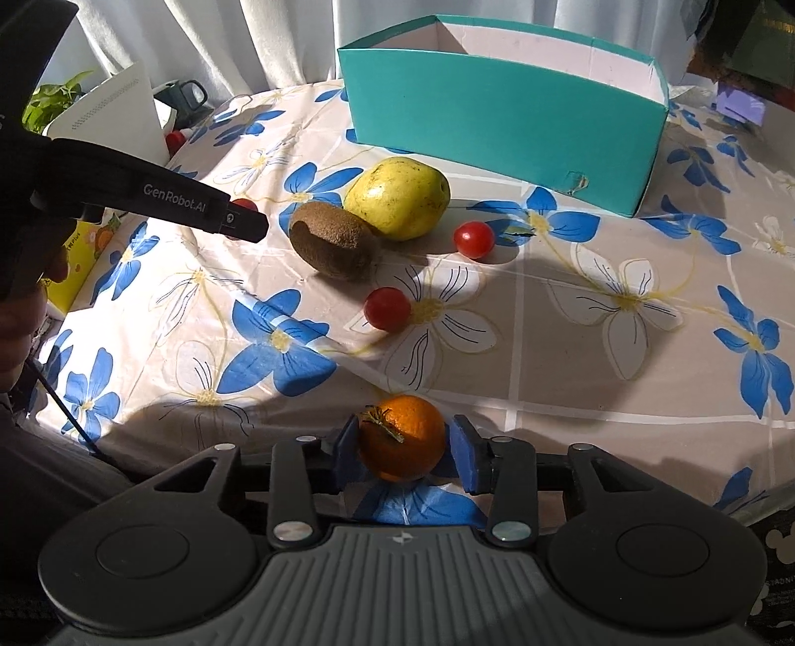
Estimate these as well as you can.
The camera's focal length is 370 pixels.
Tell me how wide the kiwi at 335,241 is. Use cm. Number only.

4.3

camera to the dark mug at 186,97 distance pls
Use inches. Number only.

19.0

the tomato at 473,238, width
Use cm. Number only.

2.7

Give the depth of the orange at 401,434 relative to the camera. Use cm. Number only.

12.3

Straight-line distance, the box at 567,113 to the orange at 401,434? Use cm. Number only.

25.0

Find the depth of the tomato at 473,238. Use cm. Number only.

23.6

